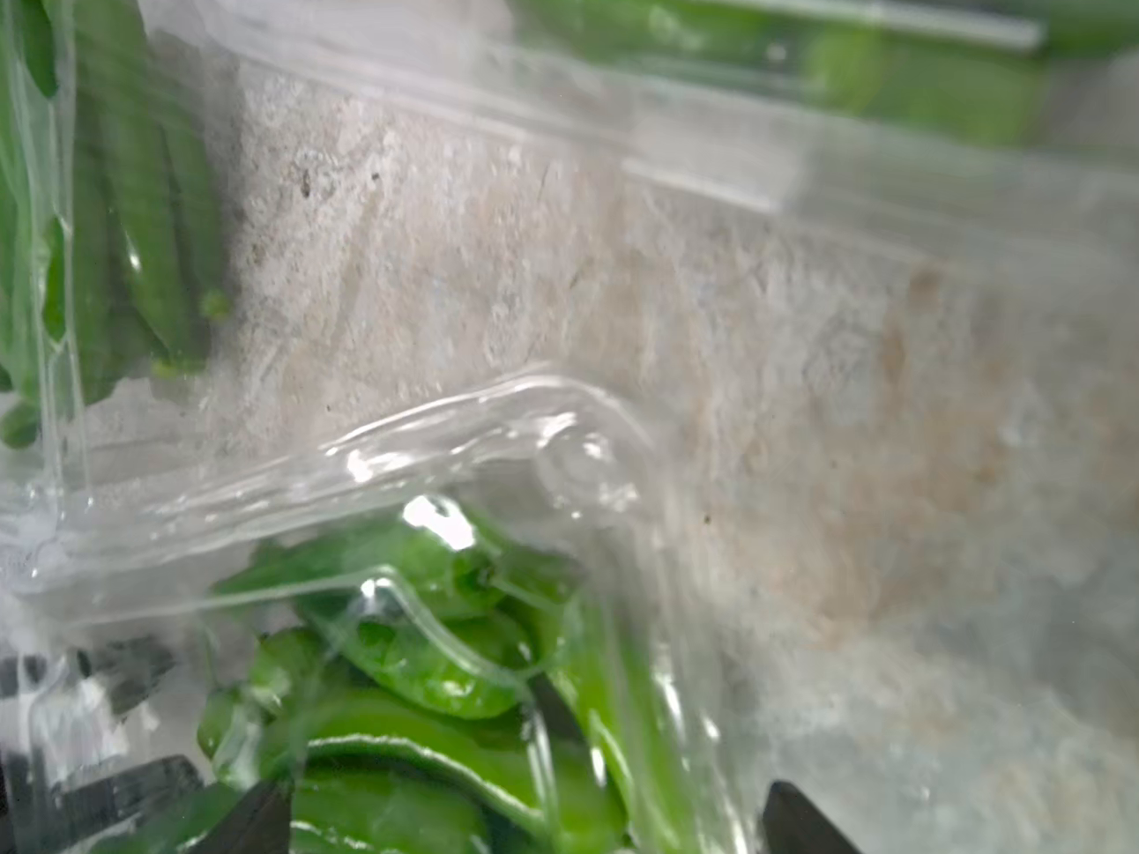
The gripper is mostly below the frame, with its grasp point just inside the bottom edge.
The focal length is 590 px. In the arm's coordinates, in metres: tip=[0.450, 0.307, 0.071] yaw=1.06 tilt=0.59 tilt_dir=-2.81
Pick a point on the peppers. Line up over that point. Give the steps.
Peppers: pixel (423, 750)
Where the gripper would land: (616, 718)
Offset right in the picture ~ -0.038 m
Offset up in the picture ~ -0.008 m
Picture right, in the arm's axes = (cos(yaw), sin(yaw)) = (cos(1.06), sin(1.06)) = (0.489, 0.872)
Picture up, in the arm's axes = (-sin(yaw), cos(yaw)) = (-0.872, 0.489)
Move = offset right * picture right + offset up * picture up = -0.038 * (0.489, 0.872) + (-0.008) * (-0.872, 0.489) = (-0.012, -0.037) m
Target = tip + move = (0.450, 0.307) + (-0.012, -0.037) = (0.438, 0.270) m
Length of the move = sqrt((-0.012)**2 + (-0.037)**2) = 0.039 m
Lined up before moving (within 0.02 m)? 0.039 >= 0.02, so no
